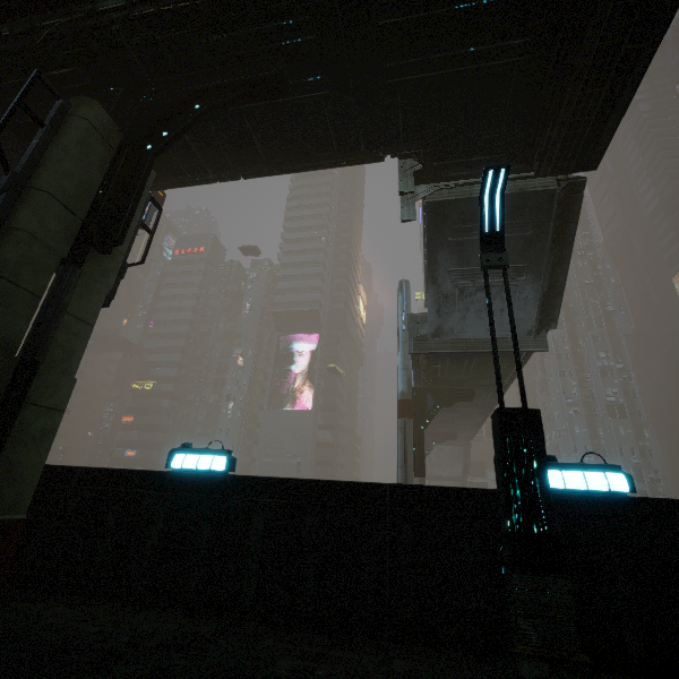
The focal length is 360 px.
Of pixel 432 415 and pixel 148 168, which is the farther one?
pixel 432 415

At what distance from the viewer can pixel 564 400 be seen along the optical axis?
5647 cm

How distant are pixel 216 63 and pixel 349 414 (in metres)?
75.3

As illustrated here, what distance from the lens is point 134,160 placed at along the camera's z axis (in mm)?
8162

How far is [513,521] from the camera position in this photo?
16.1 ft

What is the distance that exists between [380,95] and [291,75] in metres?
2.26

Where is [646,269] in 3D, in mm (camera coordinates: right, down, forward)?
(63272, -14302, 73355)

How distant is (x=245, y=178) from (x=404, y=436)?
46.4 ft

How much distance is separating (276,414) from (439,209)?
55.2 metres

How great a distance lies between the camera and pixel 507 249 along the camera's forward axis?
13.0 m

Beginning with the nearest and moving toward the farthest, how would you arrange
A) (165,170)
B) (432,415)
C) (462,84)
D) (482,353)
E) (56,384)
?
(56,384) < (462,84) < (165,170) < (482,353) < (432,415)

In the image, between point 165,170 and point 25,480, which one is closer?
point 25,480

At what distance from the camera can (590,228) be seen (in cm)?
6953

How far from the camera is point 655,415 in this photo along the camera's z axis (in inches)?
2608

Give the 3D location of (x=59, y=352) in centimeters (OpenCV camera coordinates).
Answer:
(-525, 25, 688)

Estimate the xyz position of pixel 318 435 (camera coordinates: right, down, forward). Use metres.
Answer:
(-3.61, 16.57, 63.01)

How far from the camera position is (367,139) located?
403 inches

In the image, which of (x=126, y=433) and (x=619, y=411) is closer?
(x=619, y=411)

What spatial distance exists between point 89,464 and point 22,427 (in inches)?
2979

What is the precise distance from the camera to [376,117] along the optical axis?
31.5ft

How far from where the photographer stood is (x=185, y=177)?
12033mm

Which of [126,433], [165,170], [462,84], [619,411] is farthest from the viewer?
[126,433]

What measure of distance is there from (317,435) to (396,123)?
58.1 m
